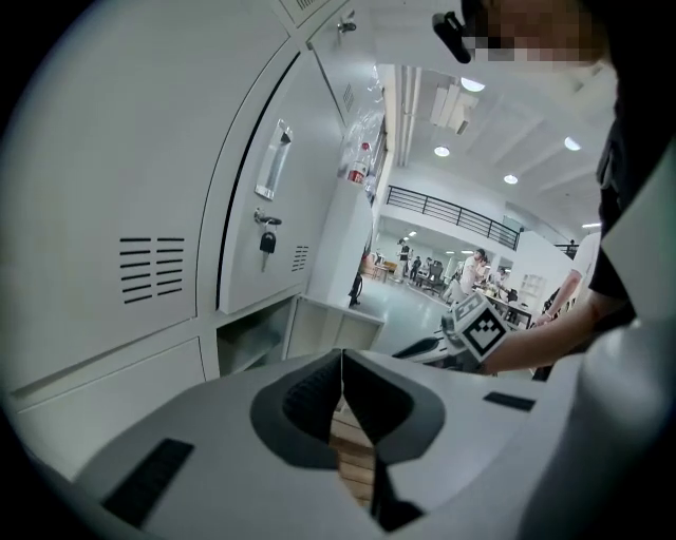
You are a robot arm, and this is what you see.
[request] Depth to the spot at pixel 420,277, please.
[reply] 446.4 centimetres
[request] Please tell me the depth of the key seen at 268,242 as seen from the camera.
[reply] 19.3 centimetres
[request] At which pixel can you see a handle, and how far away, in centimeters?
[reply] 271,158, 17.9 centimetres
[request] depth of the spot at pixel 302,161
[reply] 25.1 centimetres
